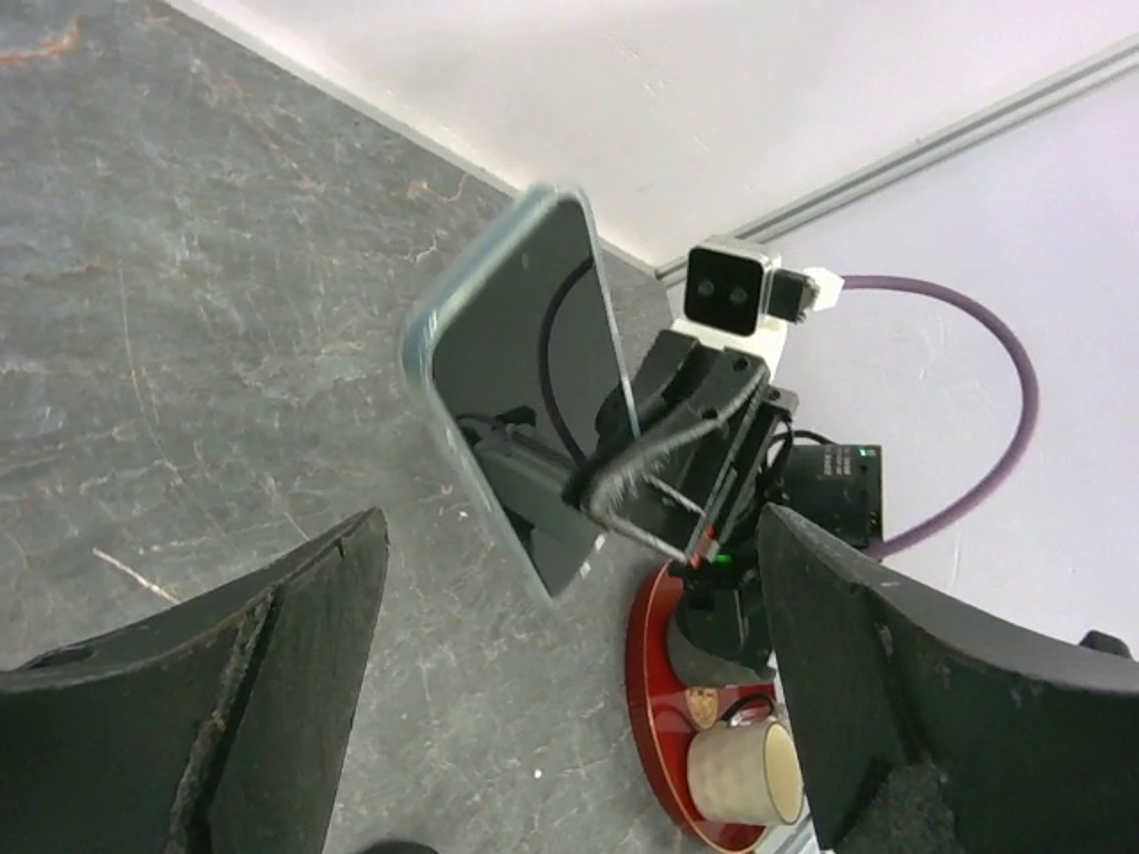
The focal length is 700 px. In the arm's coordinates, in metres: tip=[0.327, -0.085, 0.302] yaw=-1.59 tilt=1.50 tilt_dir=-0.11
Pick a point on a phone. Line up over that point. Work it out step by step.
Phone: at (511, 360)
Going straight down, the gripper lands at: (69, 703)
Error right in the image ≈ 0.000 m
Error up in the image ≈ 0.053 m
Image right, in the arm's axes = (cos(yaw), sin(yaw)) = (cos(-1.59), sin(-1.59)) = (-0.019, -1.000)
Image up, in the arm's axes = (-sin(yaw), cos(yaw)) = (1.000, -0.019)
Move = error right · image right + error up · image up = 0.000 · (-0.019, -1.000) + 0.053 · (1.000, -0.019) = (0.053, -0.001) m
Goal = tip + move = (0.327, -0.085) + (0.053, -0.001) = (0.380, -0.086) m
Distance to move = √(0.053² + (-0.001)²) = 0.053 m
Lined up to begin with (within 0.02 m)? 0.053 ≥ 0.02, so no
